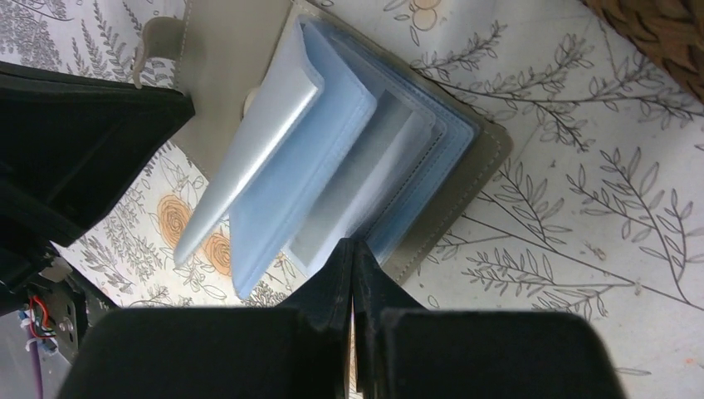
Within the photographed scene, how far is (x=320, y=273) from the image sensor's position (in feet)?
0.34

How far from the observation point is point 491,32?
4.59 inches

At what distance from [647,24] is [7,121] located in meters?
0.19

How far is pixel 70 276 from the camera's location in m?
0.32

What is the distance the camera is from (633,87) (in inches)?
4.05

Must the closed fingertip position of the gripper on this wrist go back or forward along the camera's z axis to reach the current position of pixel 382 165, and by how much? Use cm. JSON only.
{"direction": "back", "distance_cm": 2.0}

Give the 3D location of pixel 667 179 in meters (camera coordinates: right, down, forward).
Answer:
(0.092, -0.007, 0.104)

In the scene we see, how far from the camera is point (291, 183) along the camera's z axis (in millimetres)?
119

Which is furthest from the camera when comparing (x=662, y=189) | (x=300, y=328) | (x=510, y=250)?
(x=510, y=250)

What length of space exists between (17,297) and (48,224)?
11.44 inches

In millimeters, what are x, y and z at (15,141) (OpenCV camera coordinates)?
(-125, -23, 130)

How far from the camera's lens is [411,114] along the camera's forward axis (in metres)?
0.12

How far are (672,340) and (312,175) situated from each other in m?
0.13

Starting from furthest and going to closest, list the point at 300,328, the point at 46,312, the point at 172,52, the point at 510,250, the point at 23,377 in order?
1. the point at 23,377
2. the point at 46,312
3. the point at 172,52
4. the point at 510,250
5. the point at 300,328

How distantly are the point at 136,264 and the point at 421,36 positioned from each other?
253 millimetres

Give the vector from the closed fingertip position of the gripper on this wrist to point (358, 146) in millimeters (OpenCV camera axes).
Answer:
(2, -39, -17)

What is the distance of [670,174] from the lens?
104 mm

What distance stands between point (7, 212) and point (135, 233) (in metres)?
0.13

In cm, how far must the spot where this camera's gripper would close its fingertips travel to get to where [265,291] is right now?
7.8

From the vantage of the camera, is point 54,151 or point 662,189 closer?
point 662,189

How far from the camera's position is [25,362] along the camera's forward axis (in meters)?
0.45

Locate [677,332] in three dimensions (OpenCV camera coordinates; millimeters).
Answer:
(102, 41, 113)

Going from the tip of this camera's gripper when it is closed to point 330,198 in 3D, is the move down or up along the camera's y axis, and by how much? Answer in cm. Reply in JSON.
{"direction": "up", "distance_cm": 2.0}

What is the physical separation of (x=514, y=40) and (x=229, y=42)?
126 mm

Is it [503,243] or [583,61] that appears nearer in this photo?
[583,61]

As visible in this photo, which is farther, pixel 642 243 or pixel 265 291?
pixel 265 291

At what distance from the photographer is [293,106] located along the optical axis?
99 mm
